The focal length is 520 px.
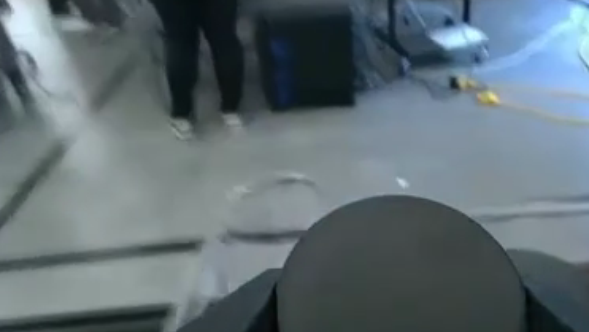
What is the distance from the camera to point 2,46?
10.279 ft

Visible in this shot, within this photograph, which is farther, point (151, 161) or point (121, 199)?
point (151, 161)

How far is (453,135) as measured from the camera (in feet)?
7.673

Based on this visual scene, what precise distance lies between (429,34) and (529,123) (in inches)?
45.93

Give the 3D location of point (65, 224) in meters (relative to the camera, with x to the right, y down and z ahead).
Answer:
(-0.855, 0.226, 2.013)

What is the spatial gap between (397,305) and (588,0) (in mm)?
4903

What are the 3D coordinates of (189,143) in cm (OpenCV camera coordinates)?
(-49.1, -10.1, 252.6)

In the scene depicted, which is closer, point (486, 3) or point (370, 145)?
point (370, 145)

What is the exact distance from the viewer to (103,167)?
94.43 inches

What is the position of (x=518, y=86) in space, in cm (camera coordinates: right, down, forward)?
(124.1, -44.1, 276.9)

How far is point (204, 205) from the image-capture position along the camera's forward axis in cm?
202.2

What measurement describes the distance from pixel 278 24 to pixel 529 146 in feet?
4.279

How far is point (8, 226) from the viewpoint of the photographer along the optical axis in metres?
2.048

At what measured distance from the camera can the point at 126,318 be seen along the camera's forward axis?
296mm

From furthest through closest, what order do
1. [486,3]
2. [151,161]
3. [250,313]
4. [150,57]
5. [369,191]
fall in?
[486,3] > [150,57] > [151,161] > [369,191] > [250,313]

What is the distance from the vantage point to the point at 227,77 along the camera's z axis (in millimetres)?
2535

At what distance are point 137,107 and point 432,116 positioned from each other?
5.381ft

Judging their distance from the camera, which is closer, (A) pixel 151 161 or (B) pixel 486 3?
(A) pixel 151 161

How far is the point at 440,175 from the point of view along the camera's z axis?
2053 millimetres

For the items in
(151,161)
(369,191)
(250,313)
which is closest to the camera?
(250,313)

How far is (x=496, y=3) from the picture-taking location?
13.939ft

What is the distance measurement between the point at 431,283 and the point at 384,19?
11.249 ft

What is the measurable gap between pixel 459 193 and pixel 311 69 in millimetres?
1088
